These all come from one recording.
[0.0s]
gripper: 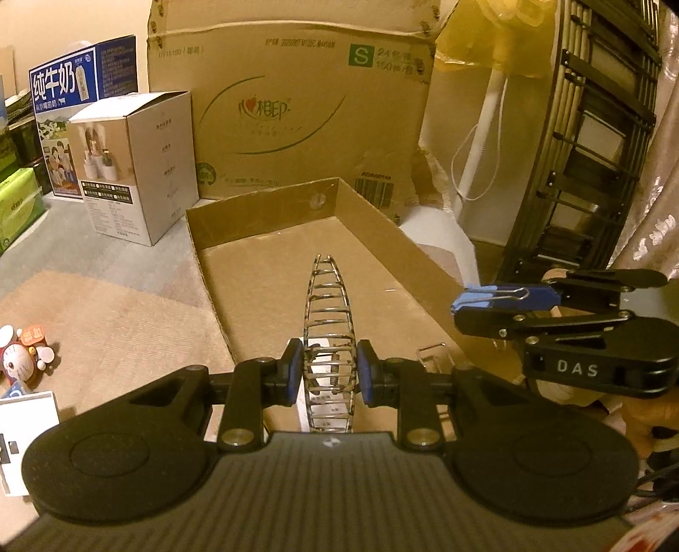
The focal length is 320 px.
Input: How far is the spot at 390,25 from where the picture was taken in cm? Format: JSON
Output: {"result_cm": 28.0}
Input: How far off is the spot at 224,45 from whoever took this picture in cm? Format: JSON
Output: {"result_cm": 31.3}
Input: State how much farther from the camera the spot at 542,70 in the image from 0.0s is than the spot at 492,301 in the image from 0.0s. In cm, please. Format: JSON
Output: {"result_cm": 41.1}
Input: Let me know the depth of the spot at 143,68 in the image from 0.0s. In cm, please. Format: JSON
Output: {"result_cm": 38.0}
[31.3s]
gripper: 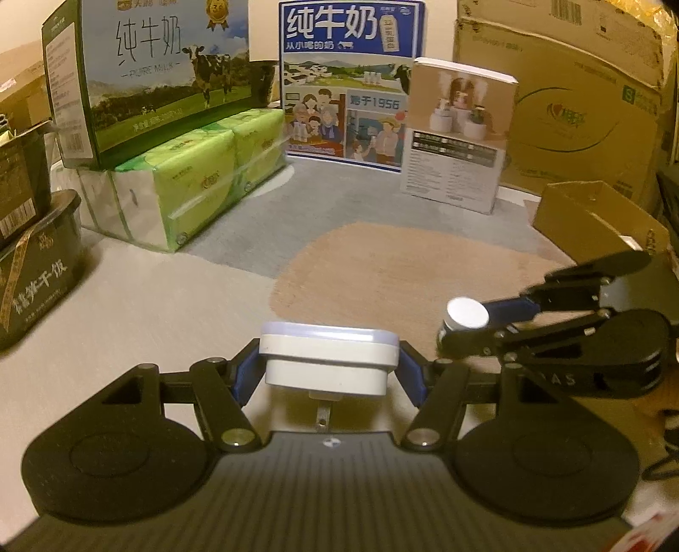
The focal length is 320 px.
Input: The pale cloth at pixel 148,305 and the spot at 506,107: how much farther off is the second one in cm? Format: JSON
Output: {"result_cm": 5.3}
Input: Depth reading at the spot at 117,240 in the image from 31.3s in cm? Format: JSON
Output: {"result_cm": 31.6}
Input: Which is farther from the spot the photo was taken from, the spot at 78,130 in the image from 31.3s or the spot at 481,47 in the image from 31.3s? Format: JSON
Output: {"result": "spot at 481,47 in the image from 31.3s"}
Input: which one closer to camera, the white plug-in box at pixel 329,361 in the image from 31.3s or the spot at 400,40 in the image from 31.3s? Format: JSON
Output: {"result": "white plug-in box at pixel 329,361 in the image from 31.3s"}
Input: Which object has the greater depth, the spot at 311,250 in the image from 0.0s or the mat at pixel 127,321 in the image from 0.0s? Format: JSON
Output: {"result": "spot at 311,250 in the image from 0.0s"}
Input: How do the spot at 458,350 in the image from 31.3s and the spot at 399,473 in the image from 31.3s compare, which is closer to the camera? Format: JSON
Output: {"result": "spot at 399,473 in the image from 31.3s"}
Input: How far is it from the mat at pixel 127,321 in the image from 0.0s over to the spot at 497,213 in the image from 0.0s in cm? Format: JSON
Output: {"result_cm": 121.7}
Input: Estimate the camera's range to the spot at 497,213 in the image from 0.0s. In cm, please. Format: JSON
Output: {"result_cm": 109.7}
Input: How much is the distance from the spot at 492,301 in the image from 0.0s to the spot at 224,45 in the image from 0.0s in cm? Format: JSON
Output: {"result_cm": 40.9}
